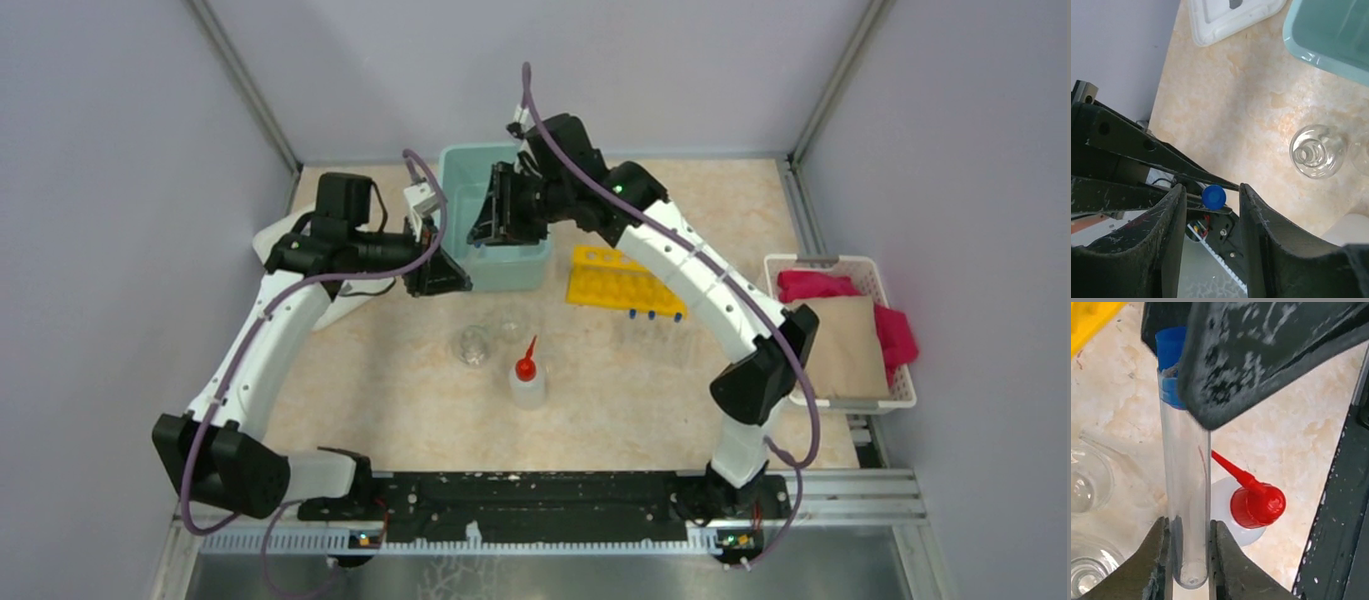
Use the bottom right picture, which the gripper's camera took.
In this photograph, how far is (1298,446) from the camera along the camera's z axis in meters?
0.508

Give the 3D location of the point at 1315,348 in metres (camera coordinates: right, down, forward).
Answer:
(0.018, -0.019, 0.081)

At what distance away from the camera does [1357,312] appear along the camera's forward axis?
0.080 m

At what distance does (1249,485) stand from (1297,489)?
0.209m

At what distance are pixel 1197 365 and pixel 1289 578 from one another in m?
0.416

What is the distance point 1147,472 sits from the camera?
41.4 cm

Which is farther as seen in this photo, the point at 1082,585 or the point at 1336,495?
the point at 1336,495

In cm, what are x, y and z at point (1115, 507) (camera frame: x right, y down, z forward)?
(-10.2, 5.4, 38.9)

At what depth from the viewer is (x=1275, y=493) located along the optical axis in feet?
0.967

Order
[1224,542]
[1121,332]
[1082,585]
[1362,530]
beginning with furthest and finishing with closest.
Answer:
[1362,530], [1121,332], [1082,585], [1224,542]

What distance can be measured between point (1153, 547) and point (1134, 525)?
29.5cm

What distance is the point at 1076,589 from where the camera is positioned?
0.353 meters

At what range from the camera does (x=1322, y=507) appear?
0.498 metres

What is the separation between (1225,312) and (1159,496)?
0.354 meters

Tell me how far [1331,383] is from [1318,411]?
0.166 feet

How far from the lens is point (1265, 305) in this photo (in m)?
0.073

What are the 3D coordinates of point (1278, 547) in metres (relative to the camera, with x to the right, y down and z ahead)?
(0.065, 0.108, 0.457)

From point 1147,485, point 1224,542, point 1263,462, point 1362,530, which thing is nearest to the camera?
point 1224,542

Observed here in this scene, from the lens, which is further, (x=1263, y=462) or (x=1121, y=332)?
(x=1263, y=462)

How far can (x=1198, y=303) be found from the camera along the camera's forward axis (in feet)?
0.230

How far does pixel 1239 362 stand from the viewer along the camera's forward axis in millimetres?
77

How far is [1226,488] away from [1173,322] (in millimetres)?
236

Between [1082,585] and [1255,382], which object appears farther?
[1082,585]
